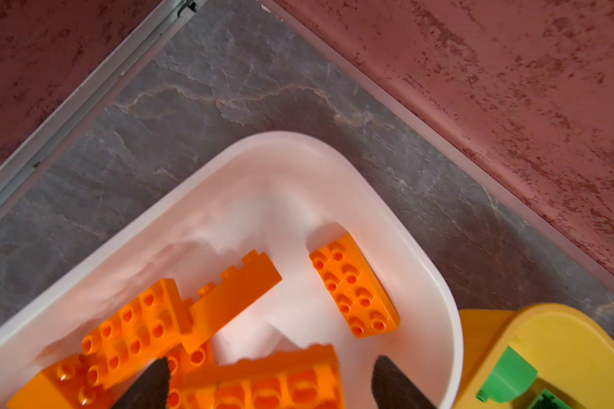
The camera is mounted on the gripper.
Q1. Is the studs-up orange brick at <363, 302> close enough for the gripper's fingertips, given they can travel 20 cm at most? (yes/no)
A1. Yes

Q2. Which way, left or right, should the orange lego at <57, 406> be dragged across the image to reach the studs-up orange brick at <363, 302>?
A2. Right

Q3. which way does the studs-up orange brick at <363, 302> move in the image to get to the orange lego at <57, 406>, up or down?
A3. Down

